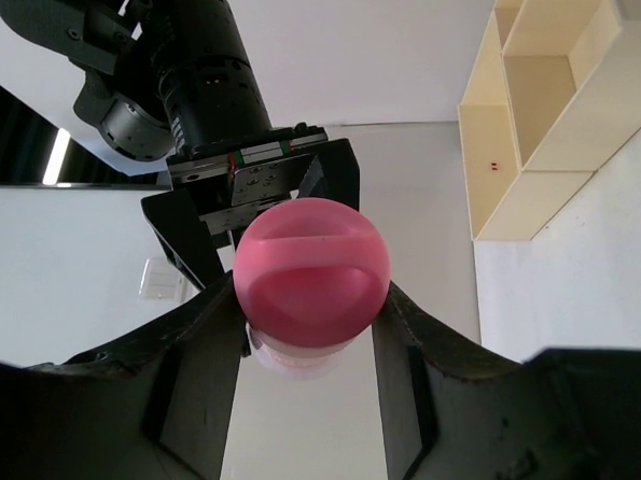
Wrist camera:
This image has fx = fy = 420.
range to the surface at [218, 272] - 0.181 m
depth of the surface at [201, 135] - 0.222 m
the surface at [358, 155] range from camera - 0.868 m
